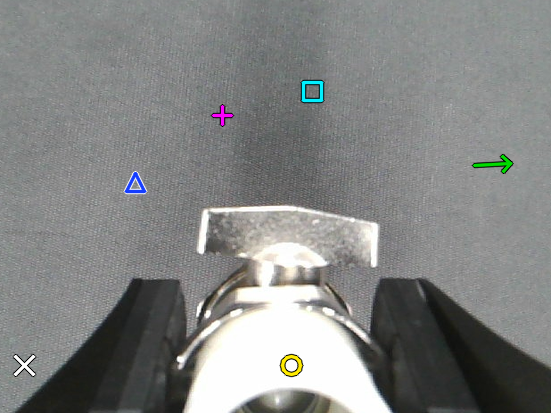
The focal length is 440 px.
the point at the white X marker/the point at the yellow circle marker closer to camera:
The point at the yellow circle marker.
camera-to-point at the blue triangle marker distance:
29.5 cm.
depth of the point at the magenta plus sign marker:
30.2 cm.
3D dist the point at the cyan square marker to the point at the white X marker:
25.7 cm.
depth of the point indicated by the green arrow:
30.9 cm.
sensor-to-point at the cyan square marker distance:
30.7 cm.
